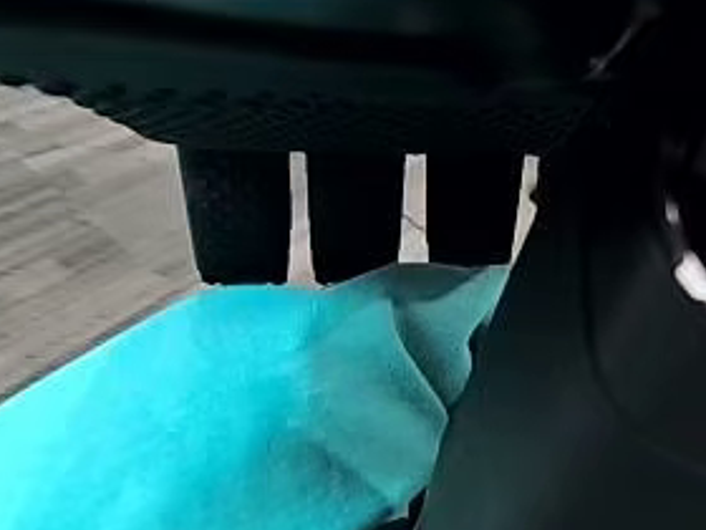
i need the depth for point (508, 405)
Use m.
About 0.064 metres.
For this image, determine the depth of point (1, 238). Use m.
0.909 metres from the camera.
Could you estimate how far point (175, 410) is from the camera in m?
Estimated at 0.102 metres.
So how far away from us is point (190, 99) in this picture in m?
0.070 metres.
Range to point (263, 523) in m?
Approximately 0.095 metres.
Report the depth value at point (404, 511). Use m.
Roughly 0.090 metres.
